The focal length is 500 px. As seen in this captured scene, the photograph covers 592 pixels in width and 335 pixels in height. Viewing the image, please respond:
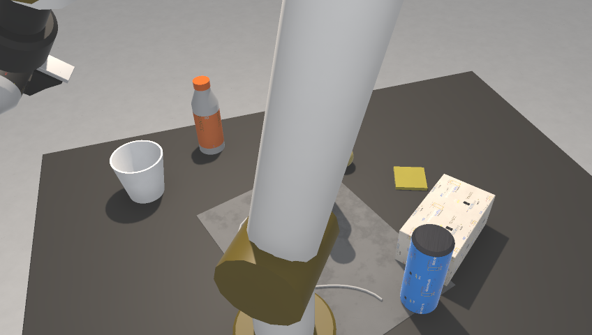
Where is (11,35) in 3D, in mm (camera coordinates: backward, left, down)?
(-441, 253, -117)

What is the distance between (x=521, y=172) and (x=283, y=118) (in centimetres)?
68.2

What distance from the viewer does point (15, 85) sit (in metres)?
0.526

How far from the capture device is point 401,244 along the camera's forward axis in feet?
2.404

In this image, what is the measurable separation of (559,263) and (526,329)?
5.53 inches

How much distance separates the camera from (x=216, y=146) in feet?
3.128

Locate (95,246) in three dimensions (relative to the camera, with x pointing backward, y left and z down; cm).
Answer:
(-79.5, 32.0, 12.6)

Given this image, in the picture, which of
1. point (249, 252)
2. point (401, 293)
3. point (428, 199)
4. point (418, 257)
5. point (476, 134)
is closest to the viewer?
point (249, 252)

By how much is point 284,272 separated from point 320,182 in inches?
4.54

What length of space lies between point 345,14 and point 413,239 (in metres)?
0.388

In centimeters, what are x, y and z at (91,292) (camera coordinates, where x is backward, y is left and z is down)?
(-72.9, 30.0, 18.4)

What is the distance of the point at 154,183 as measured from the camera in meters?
0.841

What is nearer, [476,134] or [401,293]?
[401,293]

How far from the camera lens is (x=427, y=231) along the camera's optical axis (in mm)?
627

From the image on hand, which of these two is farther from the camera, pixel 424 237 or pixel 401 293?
pixel 401 293

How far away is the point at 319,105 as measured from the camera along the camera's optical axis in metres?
0.348

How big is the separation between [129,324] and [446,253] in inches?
17.19

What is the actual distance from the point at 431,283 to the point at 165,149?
578 millimetres

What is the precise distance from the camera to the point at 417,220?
0.731 m

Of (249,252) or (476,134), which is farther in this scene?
(476,134)

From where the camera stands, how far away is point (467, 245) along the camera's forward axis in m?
0.730

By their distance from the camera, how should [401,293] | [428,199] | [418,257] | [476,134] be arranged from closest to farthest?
[418,257] < [401,293] < [428,199] < [476,134]

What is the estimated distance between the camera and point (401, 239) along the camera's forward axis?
0.726 meters
